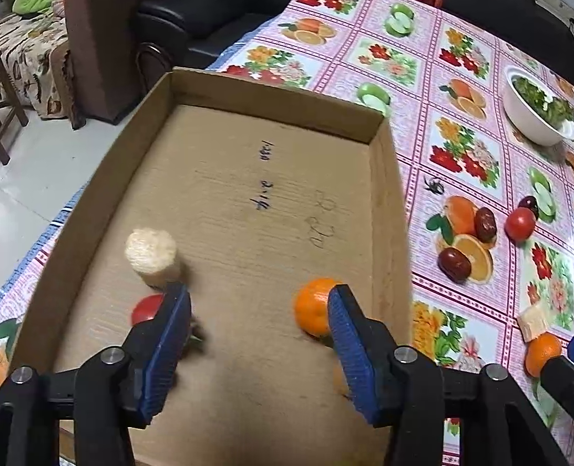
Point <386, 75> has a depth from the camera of 0.37 m.
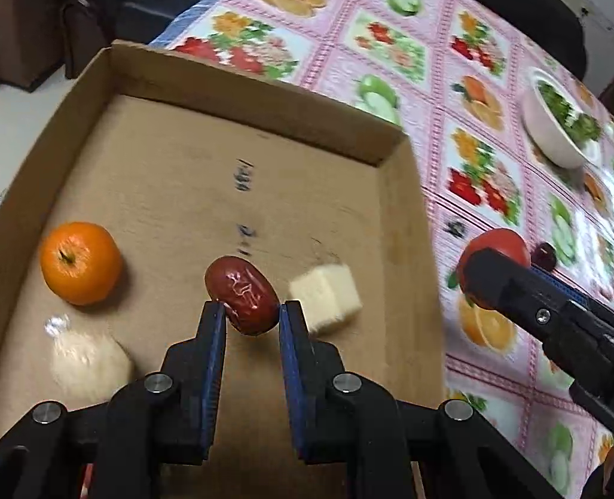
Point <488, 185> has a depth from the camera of 0.31 m.
